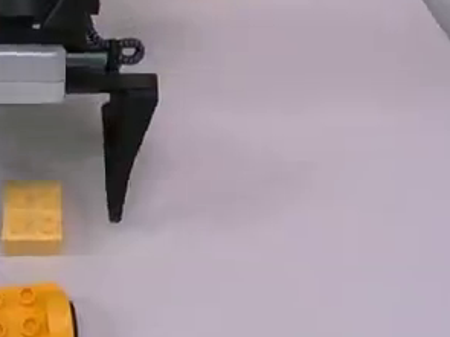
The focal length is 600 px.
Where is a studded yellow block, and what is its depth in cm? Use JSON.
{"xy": [32, 203], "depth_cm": 33.8}
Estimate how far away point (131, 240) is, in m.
0.358
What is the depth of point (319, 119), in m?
0.460
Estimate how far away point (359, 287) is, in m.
0.377
